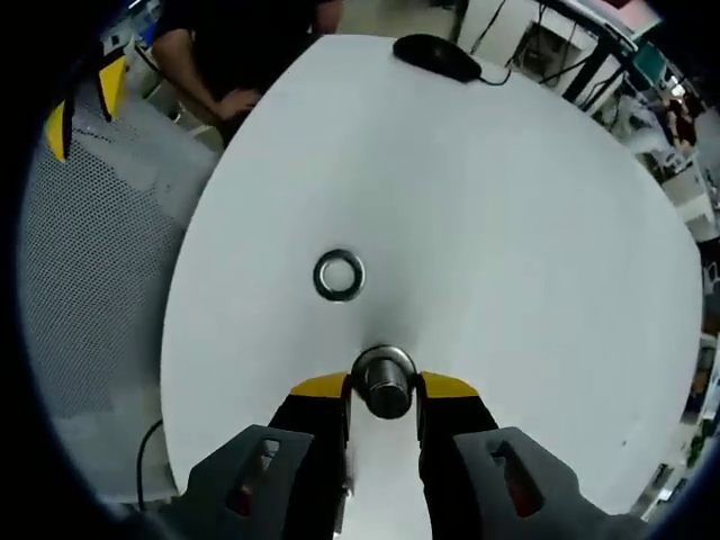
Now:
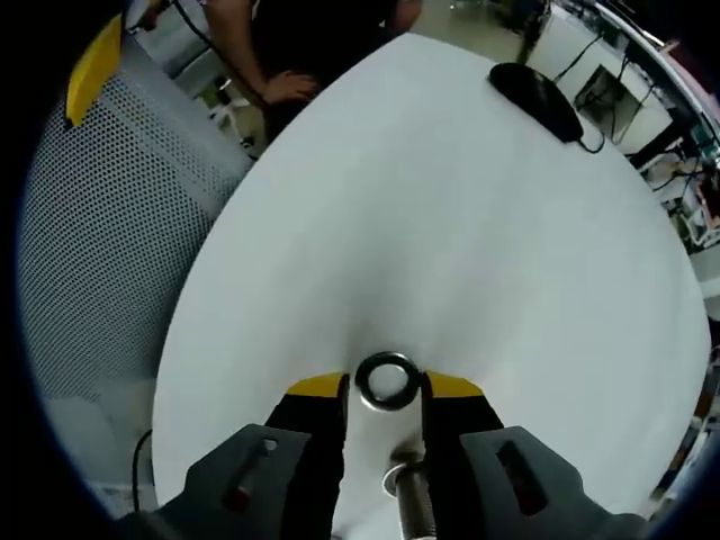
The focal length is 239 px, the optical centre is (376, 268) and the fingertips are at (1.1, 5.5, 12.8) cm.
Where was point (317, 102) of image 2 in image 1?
[254, 116]
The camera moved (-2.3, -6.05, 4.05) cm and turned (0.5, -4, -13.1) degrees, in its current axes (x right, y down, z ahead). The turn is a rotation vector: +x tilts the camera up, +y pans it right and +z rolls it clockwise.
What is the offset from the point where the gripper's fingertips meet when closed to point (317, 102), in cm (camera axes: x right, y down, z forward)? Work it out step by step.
Match in image 1: (254, 116)
Lens distortion: too large to triangulate
Estimated depth ≈ 16.2 cm
Right of the camera ≈ -5.0 cm
Down from the camera ≈ -14.1 cm
Offset = (right, down, depth) − fingertips = (-5.0, -14.1, 16.2) − (1.1, 5.5, 12.8) = (-6.1, -19.6, 3.4) cm
Between the fingers? no
